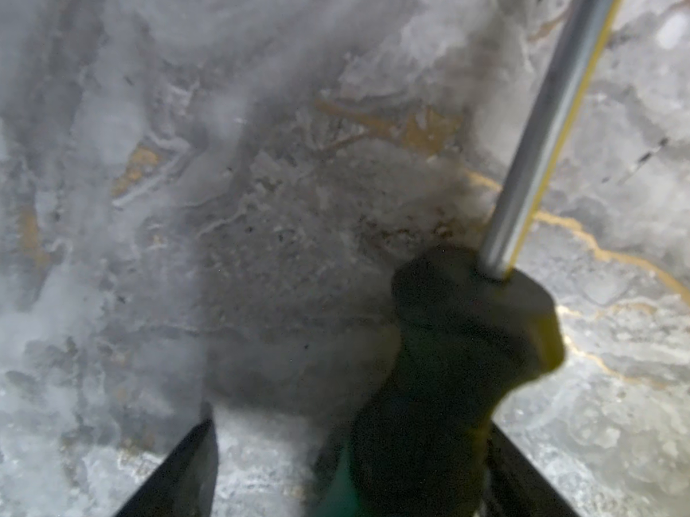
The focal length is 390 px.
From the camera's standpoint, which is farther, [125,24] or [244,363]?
[244,363]

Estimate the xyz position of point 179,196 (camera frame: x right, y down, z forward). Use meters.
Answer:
(-0.031, -0.011, 0.072)

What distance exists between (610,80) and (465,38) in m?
0.026

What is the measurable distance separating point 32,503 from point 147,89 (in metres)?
0.106

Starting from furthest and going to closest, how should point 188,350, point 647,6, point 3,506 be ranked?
point 3,506 > point 188,350 > point 647,6

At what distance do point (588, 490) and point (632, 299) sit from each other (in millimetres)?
50

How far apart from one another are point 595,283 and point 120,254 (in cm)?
9.4

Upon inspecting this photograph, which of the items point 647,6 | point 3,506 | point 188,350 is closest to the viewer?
point 647,6

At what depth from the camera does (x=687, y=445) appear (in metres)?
0.092

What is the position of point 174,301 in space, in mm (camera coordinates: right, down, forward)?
(-35, 8, 80)

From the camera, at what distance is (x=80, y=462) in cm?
9.8

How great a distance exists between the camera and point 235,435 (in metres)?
0.092

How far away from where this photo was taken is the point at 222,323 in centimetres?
8.1

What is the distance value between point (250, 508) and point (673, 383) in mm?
103

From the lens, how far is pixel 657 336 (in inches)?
3.18

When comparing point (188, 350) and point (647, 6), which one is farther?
point (188, 350)

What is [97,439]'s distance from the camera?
0.312 feet

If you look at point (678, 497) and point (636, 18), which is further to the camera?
point (678, 497)

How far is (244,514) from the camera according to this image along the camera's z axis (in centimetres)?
10.3

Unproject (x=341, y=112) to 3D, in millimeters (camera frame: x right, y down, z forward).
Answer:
(-1, -24, 65)

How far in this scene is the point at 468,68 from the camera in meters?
0.062

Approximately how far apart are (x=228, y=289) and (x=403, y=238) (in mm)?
36

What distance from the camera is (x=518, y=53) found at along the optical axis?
0.200 feet
